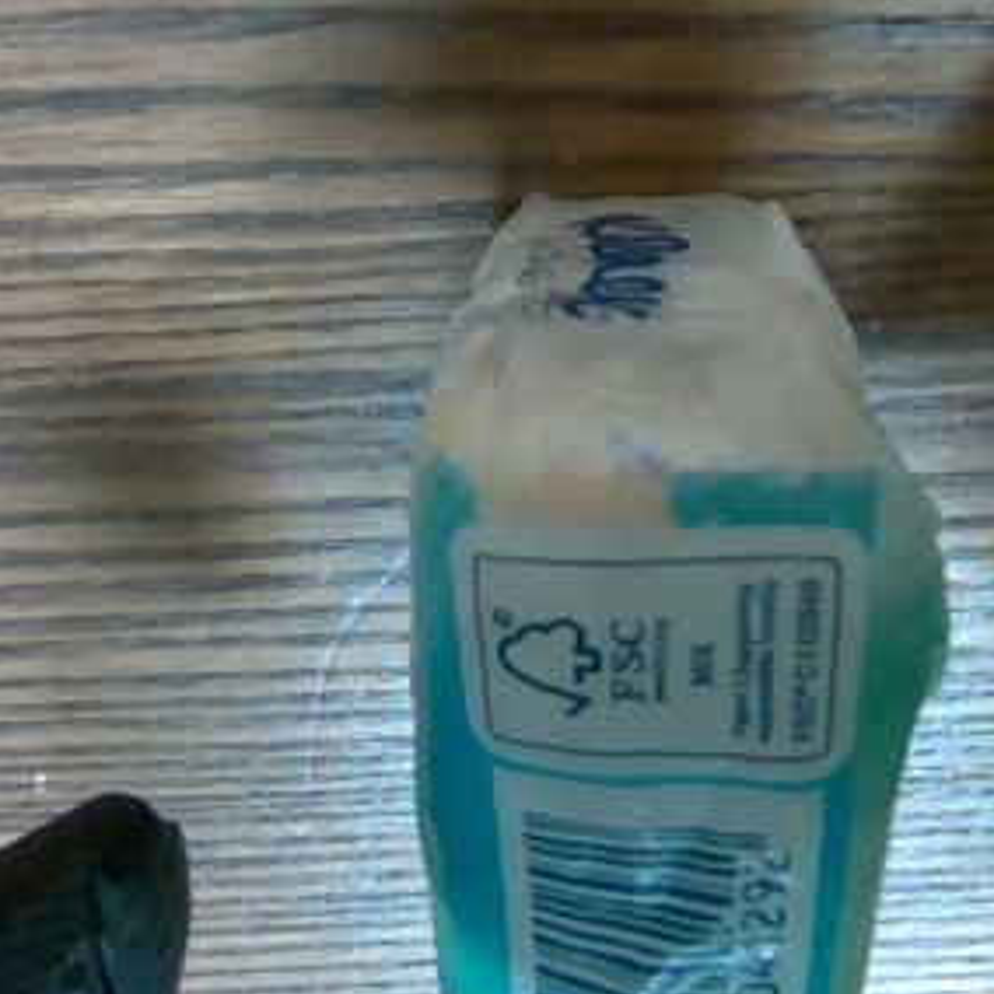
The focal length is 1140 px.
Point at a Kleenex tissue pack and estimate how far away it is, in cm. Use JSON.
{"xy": [680, 614], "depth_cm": 5.2}
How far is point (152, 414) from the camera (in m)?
0.104
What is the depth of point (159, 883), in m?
0.097
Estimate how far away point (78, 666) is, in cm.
11.6
